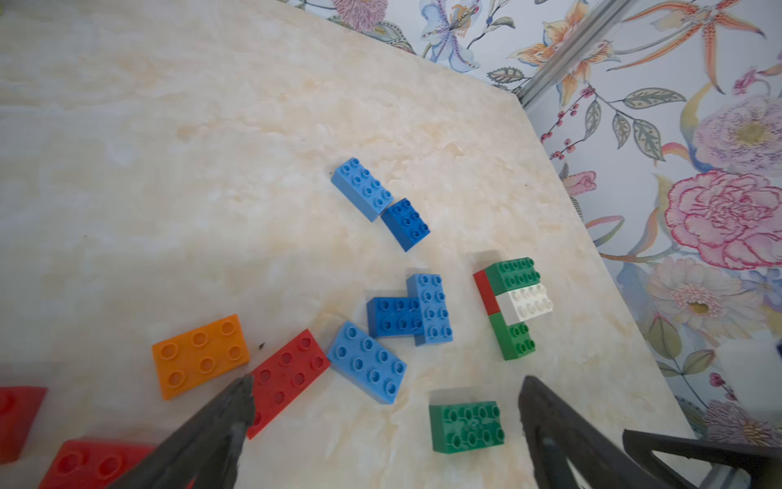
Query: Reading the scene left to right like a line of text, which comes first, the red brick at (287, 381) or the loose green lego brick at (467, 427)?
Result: The red brick
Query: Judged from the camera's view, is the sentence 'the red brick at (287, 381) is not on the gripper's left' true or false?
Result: False
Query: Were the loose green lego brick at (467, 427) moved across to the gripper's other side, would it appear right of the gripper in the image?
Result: No
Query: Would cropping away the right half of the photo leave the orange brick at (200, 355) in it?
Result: Yes
